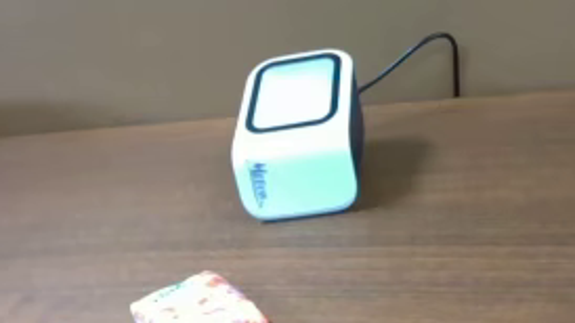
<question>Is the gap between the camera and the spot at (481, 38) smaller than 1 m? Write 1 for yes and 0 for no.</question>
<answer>1</answer>
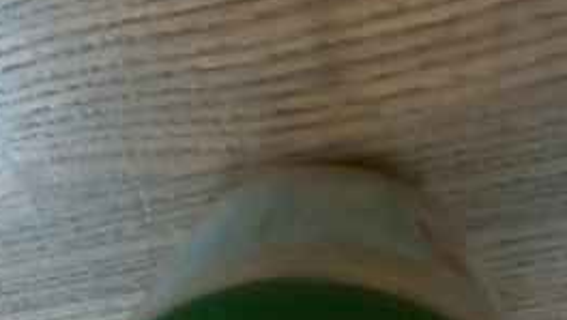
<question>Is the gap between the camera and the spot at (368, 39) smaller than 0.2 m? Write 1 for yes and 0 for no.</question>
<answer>1</answer>
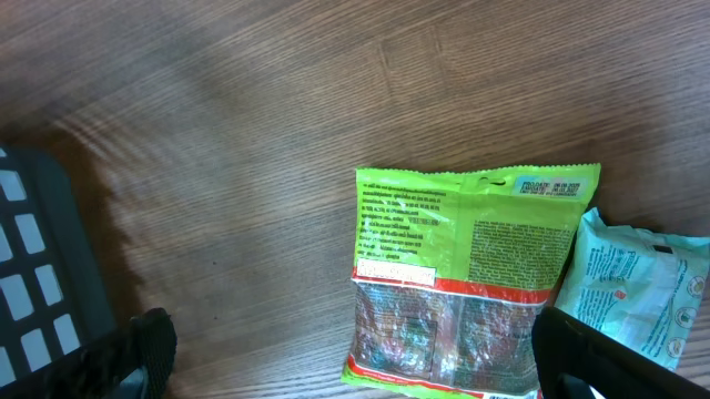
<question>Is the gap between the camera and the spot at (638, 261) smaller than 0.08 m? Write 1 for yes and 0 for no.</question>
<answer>0</answer>
